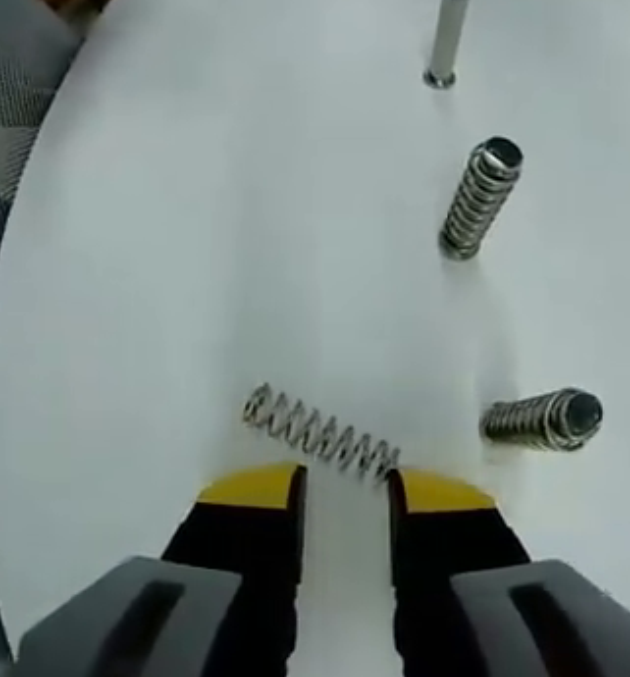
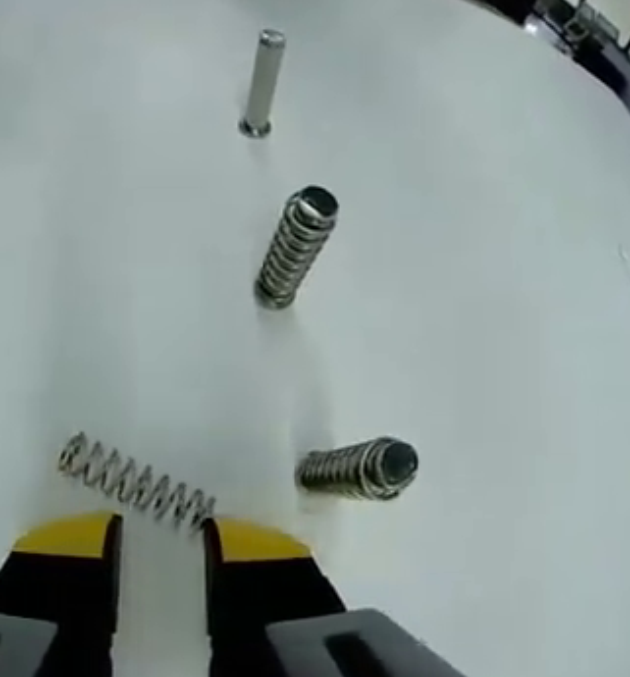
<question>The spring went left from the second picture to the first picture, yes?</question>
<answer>No.</answer>
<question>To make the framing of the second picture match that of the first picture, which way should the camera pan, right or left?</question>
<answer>Left.</answer>
